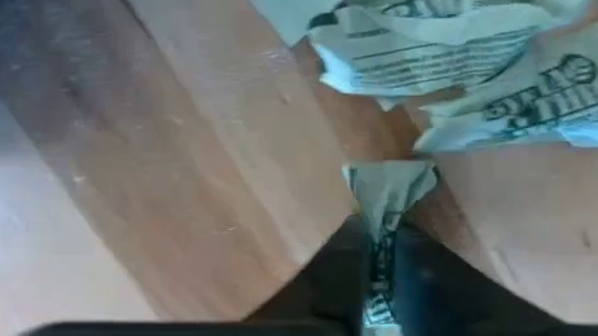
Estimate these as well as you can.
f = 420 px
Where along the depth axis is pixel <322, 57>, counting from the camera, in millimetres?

84 mm.

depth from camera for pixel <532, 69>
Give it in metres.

0.08 m.

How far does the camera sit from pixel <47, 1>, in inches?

4 in.

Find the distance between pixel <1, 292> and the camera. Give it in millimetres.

116 mm.

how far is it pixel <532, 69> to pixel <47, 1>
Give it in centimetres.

10 cm.

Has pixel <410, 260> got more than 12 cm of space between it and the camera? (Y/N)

N.

